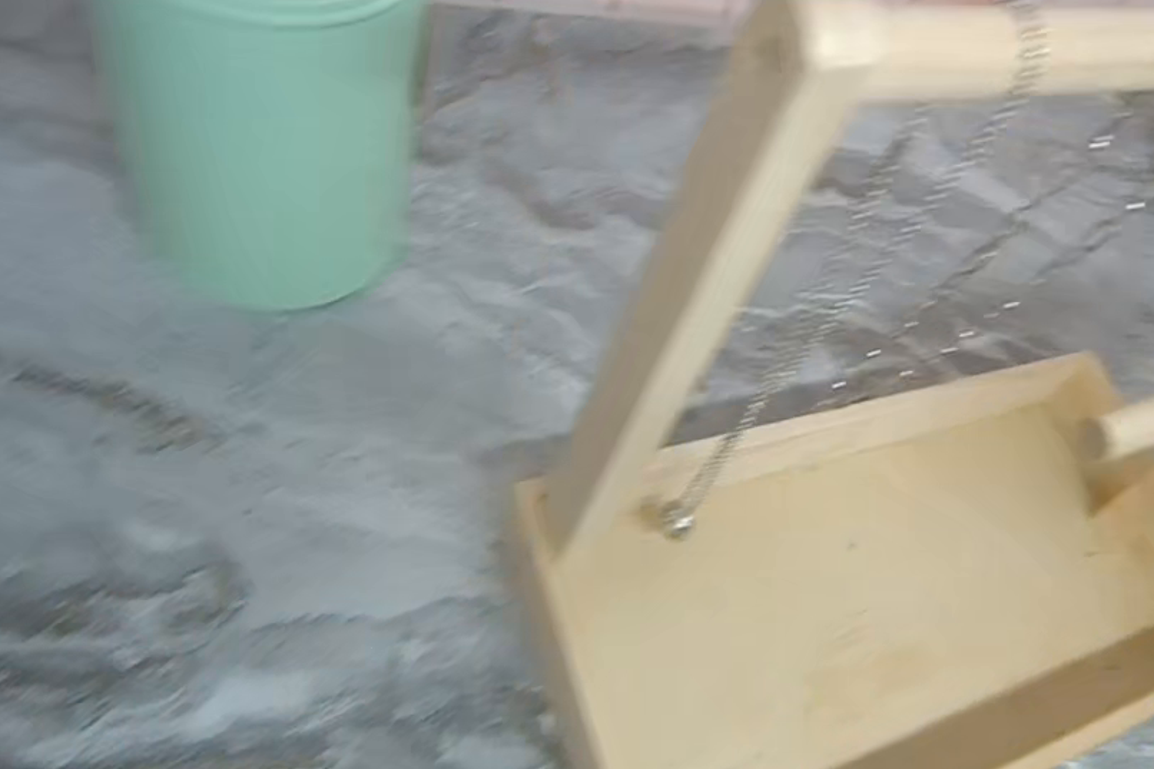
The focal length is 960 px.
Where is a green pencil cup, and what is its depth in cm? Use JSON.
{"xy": [259, 53], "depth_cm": 27.9}
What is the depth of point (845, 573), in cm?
40.3
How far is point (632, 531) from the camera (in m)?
0.38
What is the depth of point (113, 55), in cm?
29.8
